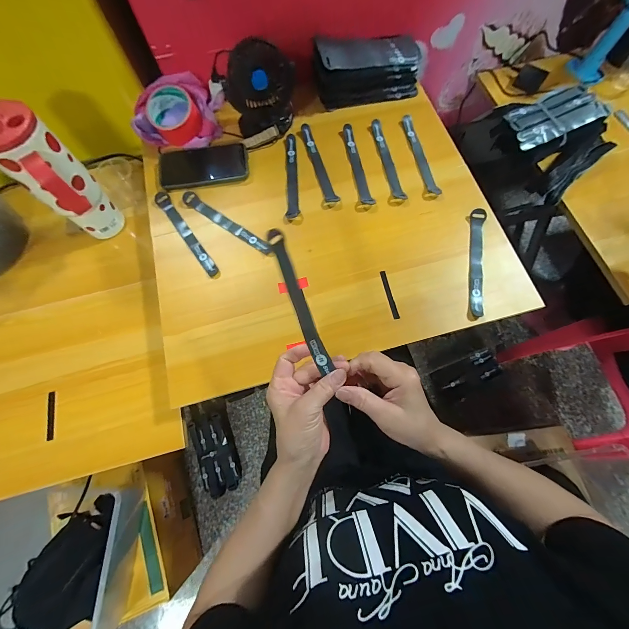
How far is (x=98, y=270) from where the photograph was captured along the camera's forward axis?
0.568m

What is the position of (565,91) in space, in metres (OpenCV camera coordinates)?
(0.525, -0.467, 0.622)

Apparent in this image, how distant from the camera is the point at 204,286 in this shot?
0.491m

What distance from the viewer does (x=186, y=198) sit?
0.543 m

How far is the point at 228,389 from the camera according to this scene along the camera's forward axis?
465 mm

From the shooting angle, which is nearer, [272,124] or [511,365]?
[272,124]

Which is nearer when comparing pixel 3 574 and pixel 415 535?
pixel 415 535

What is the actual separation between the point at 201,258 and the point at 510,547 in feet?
1.723

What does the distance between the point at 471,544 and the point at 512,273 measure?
40.6cm

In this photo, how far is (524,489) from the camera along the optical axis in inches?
12.41

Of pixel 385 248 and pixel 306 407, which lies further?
pixel 385 248

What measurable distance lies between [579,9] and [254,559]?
1.166 m

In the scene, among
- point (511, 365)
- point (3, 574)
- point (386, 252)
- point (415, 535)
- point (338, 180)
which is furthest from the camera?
point (511, 365)

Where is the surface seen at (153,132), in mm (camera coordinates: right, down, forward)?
(-316, -356, 582)

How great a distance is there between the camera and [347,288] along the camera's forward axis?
51.2cm

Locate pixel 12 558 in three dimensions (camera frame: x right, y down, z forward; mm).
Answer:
(-656, 530, 645)

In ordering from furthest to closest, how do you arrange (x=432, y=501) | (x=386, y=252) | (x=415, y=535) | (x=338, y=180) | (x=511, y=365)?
(x=511, y=365) > (x=338, y=180) > (x=386, y=252) > (x=432, y=501) > (x=415, y=535)

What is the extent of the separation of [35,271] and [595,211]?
1084mm

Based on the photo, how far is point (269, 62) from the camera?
0.513 m

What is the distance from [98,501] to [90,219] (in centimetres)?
63.6

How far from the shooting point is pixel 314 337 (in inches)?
12.78

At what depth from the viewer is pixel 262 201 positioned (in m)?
0.547

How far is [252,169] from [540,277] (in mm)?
1129
